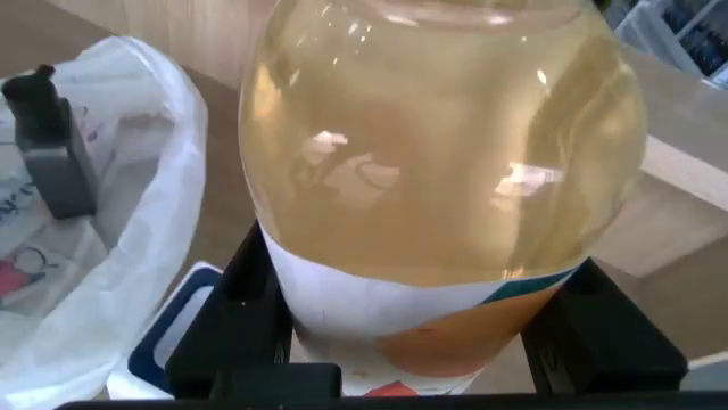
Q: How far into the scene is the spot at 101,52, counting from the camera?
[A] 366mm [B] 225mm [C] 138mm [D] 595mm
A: [A]
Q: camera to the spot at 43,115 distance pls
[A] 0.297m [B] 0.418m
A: [A]
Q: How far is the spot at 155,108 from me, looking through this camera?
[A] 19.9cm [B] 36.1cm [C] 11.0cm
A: [B]
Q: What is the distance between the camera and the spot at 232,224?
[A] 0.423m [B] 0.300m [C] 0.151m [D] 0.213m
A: [A]
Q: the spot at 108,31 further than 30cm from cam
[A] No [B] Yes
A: [B]
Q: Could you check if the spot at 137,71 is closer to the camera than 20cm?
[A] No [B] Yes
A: [A]
